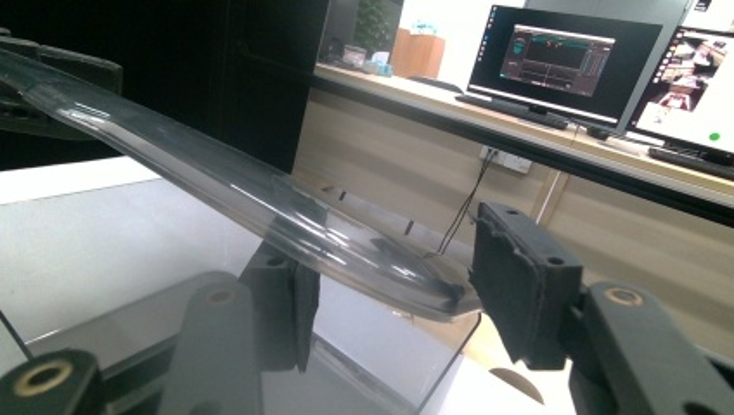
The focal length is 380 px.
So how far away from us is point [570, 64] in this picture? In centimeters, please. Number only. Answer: 142.3
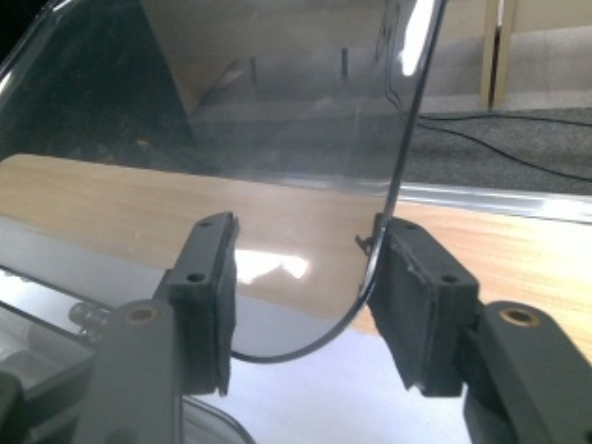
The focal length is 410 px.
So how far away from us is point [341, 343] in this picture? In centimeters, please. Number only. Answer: 19.3
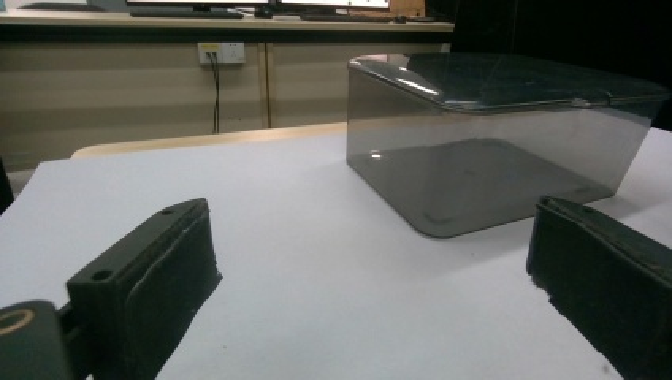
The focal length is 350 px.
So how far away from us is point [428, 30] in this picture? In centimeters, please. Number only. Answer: 134.3
